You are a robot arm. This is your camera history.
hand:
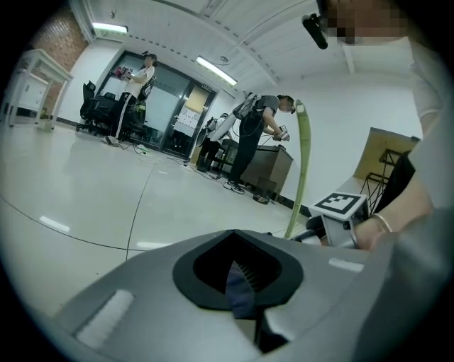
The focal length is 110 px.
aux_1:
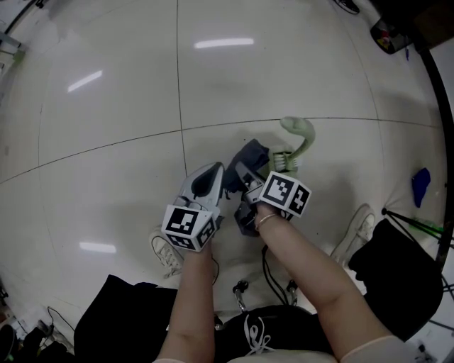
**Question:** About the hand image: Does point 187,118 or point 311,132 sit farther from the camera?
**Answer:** My answer is point 187,118.

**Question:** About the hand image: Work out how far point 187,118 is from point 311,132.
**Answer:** About 122.5 inches, straight-line.

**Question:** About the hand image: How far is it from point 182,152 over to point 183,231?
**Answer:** Close to 125.1 inches.

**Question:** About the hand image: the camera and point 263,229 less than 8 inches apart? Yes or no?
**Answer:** no

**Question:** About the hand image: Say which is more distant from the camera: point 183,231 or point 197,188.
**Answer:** I think point 197,188.

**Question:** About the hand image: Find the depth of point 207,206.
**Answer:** That's 21.5 inches.

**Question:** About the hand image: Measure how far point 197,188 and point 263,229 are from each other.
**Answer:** roughly 20.8 inches

